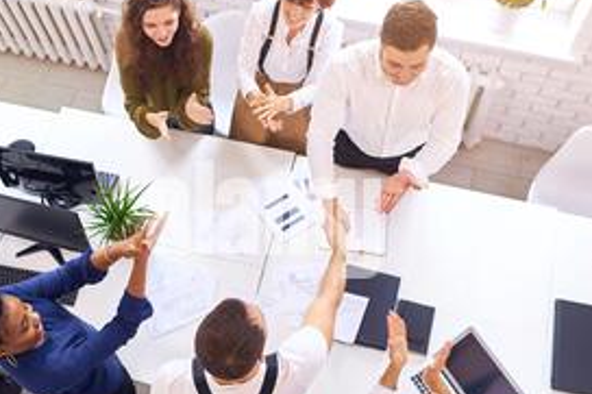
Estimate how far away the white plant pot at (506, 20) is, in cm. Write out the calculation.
Opposite edges: (492, 18), (519, 23)
Physical size ~ 13.6 cm
Size in pixels = sqrt((519 - 492)**2 + (23 - 18)**2) = 27 px
Focal length ~ 700 px
Depth = focal length * physical size / size in pixels = 700 * 13.6 / 27 = 352.6 cm
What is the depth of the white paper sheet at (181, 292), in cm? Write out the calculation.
Opposite edges: (164, 252), (164, 334)
Physical size ~ 33.1 cm
Size in pixels = 334 - 252 = 82 px
Depth = focal length * physical size / size in pixels = 700 * 33.1 / 82 = 282.6 cm
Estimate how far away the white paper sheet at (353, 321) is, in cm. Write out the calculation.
Opposite edges: (357, 294), (340, 343)
Physical size ~ 19.9 cm
Size in pixels = sqrt((357 - 340)**2 + (343 - 294)**2) = 52 px
Depth = focal length * physical size / size in pixels = 700 * 19.9 / 52 = 267.9 cm
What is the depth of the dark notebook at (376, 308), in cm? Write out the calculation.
Opposite edges: (371, 270), (372, 348)
Physical size ~ 30.6 cm
Size in pixels = sqrt((372 - 371)**2 + (348 - 270)**2) = 78 px
Depth = focal length * physical size / size in pixels = 700 * 30.6 / 78 = 274.6 cm
